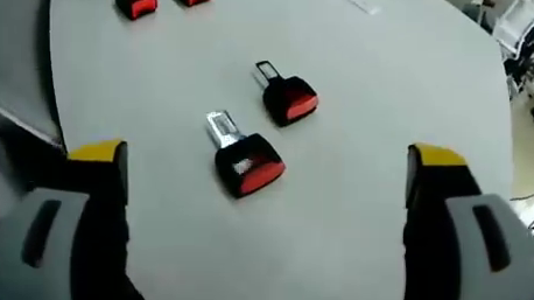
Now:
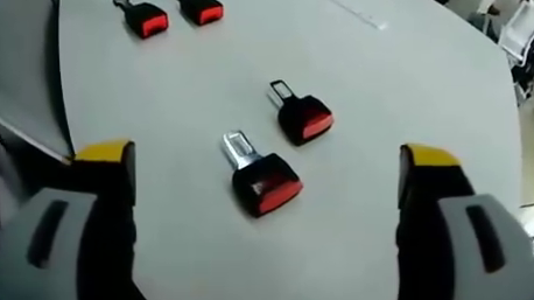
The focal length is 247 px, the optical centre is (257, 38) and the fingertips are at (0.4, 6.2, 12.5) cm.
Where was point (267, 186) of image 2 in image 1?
[249, 167]
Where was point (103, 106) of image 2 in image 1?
[91, 88]
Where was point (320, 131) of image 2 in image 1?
[304, 112]
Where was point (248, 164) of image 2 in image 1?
[231, 143]
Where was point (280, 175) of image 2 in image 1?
[263, 156]
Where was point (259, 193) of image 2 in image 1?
[241, 173]
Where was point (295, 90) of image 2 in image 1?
[281, 71]
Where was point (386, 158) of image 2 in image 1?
[374, 144]
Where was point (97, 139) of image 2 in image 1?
[90, 137]
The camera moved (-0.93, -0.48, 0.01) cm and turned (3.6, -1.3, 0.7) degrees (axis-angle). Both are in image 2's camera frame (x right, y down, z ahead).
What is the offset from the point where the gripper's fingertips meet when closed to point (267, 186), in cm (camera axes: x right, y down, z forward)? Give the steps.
Match in image 1: (249, 167)
Lens distortion: too large to triangulate
Estimated depth ≈ 17.9 cm
Right of the camera ≈ 0.8 cm
Down from the camera ≈ 12.3 cm
From the fingertips = (right, down, depth) - fingertips = (0.8, 12.3, 17.9) - (0.4, 6.2, 12.5) = (0.4, 6.1, 5.4) cm
Between the fingers? no
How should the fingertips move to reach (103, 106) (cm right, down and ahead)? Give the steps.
Match in image 1: (91, 88)
Lens distortion: too large to triangulate
Estimated depth ≈ 23.6 cm
Right of the camera ≈ -17.7 cm
Down from the camera ≈ 7.8 cm
From the fingertips = (right, down, depth) - fingertips = (-17.7, 7.8, 23.6) - (0.4, 6.2, 12.5) = (-18.1, 1.6, 11.1) cm
Between the fingers? no
